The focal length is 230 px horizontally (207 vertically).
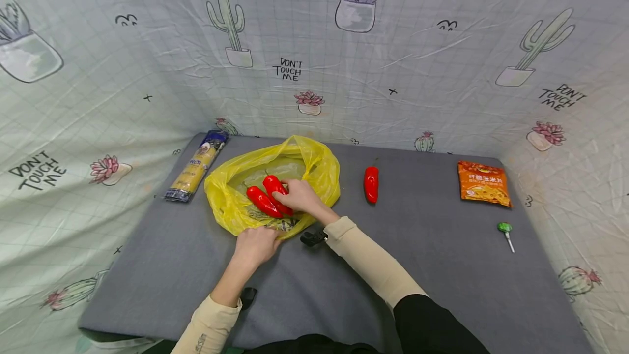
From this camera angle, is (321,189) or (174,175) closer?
(321,189)

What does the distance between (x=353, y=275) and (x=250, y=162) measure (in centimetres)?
41.3

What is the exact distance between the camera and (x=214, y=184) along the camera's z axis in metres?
0.54

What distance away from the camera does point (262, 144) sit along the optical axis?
2.583 ft

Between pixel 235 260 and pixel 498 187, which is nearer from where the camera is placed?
pixel 235 260

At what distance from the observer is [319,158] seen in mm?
675

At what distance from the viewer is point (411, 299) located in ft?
1.18

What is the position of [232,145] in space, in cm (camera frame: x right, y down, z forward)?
(-27.8, -12.2, 76.0)

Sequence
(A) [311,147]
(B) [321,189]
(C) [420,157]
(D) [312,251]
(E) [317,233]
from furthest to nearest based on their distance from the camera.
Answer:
(C) [420,157], (A) [311,147], (B) [321,189], (D) [312,251], (E) [317,233]

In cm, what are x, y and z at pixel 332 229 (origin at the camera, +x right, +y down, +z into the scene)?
(3.1, 11.1, 45.3)

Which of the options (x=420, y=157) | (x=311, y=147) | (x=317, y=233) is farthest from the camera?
(x=420, y=157)

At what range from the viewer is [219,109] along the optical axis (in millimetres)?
690

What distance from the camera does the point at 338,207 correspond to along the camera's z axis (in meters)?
0.62

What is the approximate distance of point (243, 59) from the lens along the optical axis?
55.2 cm

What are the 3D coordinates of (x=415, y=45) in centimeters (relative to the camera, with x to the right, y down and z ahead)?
(21.2, -31.4, 49.4)

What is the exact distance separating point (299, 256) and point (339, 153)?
0.39 meters

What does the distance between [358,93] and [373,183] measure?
0.874 feet

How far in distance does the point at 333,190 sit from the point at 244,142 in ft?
1.25

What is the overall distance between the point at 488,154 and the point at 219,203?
0.81 meters

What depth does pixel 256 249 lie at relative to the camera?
1.449 feet

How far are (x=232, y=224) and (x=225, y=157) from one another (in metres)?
0.29

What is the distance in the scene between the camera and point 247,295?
46.8 centimetres
